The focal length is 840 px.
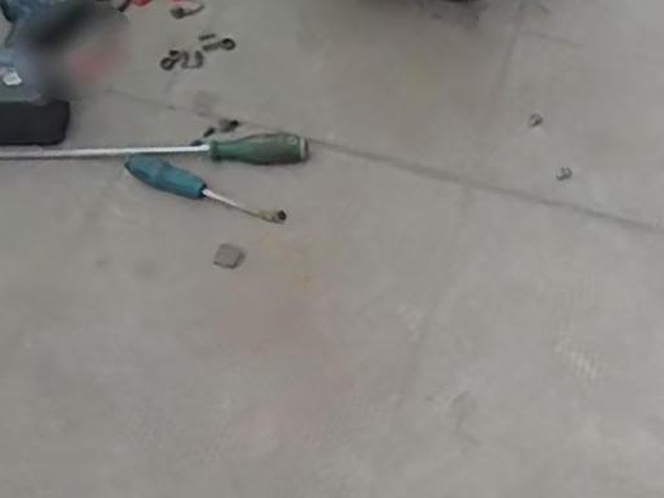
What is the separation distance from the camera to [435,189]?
1.003 m

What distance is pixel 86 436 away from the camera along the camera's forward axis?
0.814 metres

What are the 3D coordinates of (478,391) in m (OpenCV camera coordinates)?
(0.146, 0.143, 0.850)

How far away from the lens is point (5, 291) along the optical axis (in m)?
0.909

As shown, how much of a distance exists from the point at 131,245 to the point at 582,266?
0.505 m

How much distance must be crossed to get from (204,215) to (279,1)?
0.364 m

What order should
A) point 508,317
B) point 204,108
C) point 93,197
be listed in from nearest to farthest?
point 508,317 < point 93,197 < point 204,108

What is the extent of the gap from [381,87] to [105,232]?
1.387 ft

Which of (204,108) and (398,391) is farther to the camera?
(204,108)

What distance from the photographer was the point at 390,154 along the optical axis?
1035mm

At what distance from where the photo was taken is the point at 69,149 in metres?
1.028

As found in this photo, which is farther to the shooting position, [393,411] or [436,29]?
[436,29]

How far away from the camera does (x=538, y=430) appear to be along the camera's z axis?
0.830 m

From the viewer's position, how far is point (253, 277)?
3.052ft

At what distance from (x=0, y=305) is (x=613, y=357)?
651 millimetres

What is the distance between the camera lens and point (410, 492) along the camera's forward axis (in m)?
0.793

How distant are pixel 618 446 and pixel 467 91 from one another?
506 mm

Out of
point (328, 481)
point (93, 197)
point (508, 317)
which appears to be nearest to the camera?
point (328, 481)

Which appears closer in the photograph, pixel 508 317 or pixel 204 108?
pixel 508 317

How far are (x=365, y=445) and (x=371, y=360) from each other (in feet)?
0.302

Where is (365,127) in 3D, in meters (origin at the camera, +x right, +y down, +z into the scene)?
(0.043, -0.157, 1.086)

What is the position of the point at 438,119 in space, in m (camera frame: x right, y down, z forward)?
(0.137, -0.167, 1.090)

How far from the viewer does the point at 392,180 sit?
3.309 feet
